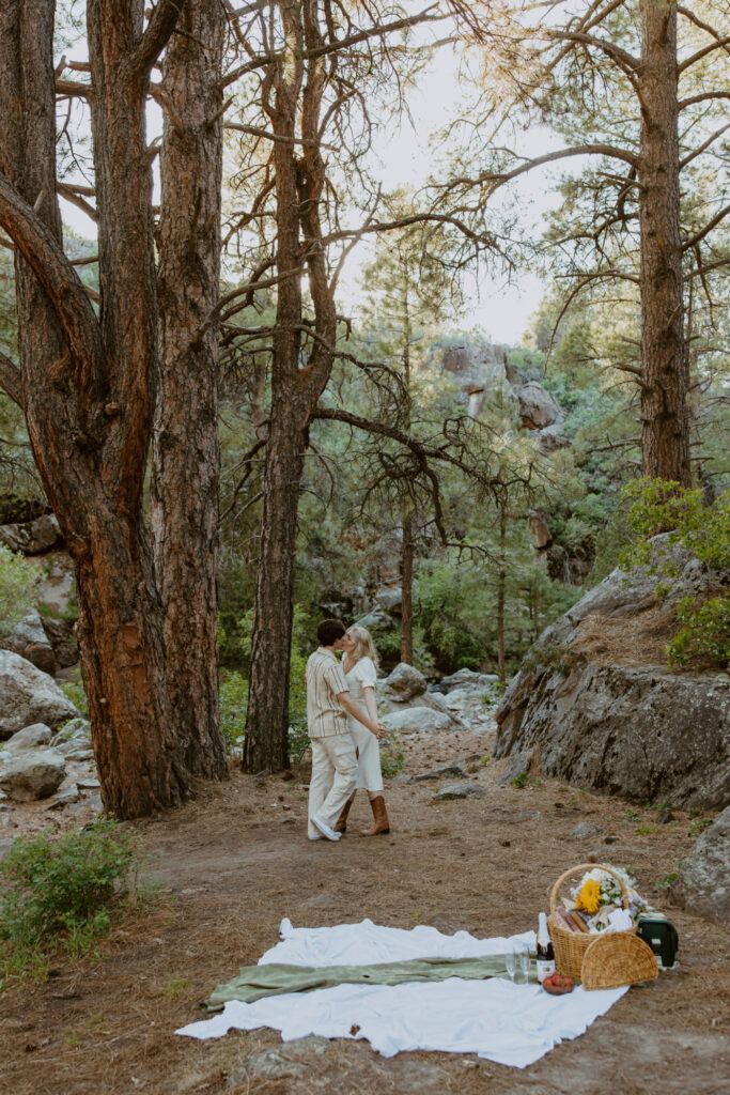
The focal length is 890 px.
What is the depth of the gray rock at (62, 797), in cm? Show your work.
Edges: (47, 806), (80, 794)
Real size ≈ 34.1 cm
Apparent size = √((80 − 47)² + (806 − 794)²) = 35 px
Depth = focal length × real size ÷ apparent size = 890 × 34.1 ÷ 35 = 867.1 cm
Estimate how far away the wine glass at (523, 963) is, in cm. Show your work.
Edges: (523, 944), (525, 983)
Real size ≈ 15.7 cm
Apparent size = √((525 − 523)² + (983 − 944)²) = 39 px
Depth = focal length × real size ÷ apparent size = 890 × 15.7 ÷ 39 = 358.3 cm
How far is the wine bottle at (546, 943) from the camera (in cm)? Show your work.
Edges: (542, 912), (542, 982)
Real size ≈ 28.6 cm
Apparent size = 982 − 912 = 70 px
Depth = focal length × real size ÷ apparent size = 890 × 28.6 ÷ 70 = 363.6 cm
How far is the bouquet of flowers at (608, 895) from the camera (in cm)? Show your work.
Edges: (571, 930), (628, 875)
Real size ≈ 31.8 cm
Apparent size = √((628 − 571)² + (930 − 875)²) = 79 px
Depth = focal length × real size ÷ apparent size = 890 × 31.8 ÷ 79 = 358.3 cm
